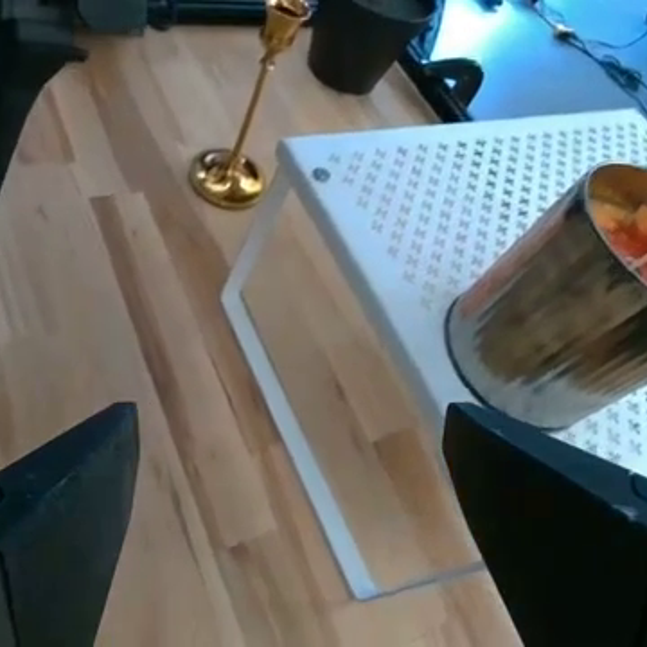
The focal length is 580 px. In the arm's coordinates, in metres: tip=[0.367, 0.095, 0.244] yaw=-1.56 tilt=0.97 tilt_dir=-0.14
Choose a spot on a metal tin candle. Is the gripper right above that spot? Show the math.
Metal tin candle: at (626, 286)
Where the gripper would land: (164, 611)
Error right in the image ≈ 0.121 m
Error up in the image ≈ 0.071 m
Image right, in the arm's axes = (cos(yaw), sin(yaw)) = (cos(-1.56), sin(-1.56)) = (0.011, -1.000)
Image up, in the arm's axes = (-sin(yaw), cos(yaw)) = (1.000, 0.011)
Move = error right × image right + error up × image up = 0.121 × (0.011, -1.000) + 0.071 × (1.000, 0.011) = (0.072, -0.120) m
Goal = tip + move = (0.367, 0.095) + (0.072, -0.120) = (0.439, -0.025) m
Length of the move = √(0.072² + (-0.120)²) = 0.140 m
Lined up (within 0.02 m)? 0.140 ≥ 0.02, so no
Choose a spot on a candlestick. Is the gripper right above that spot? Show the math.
Candlestick: at (227, 178)
Where the gripper would land: (164, 611)
Error right in the image ≈ 0.023 m
Error up in the image ≈ 0.330 m
Image right, in the arm's axes = (cos(yaw), sin(yaw)) = (cos(-1.56), sin(-1.56)) = (0.011, -1.000)
Image up, in the arm's axes = (-sin(yaw), cos(yaw)) = (1.000, 0.011)
Move = error right × image right + error up × image up = 0.023 × (0.011, -1.000) + 0.330 × (1.000, 0.011) = (0.330, -0.019) m
Goal = tip + move = (0.367, 0.095) + (0.330, -0.019) = (0.697, 0.076) m
Length of the move = √(0.330² + (-0.019)²) = 0.331 m
Lined up (within 0.02 m)? 0.331 ≥ 0.02, so no
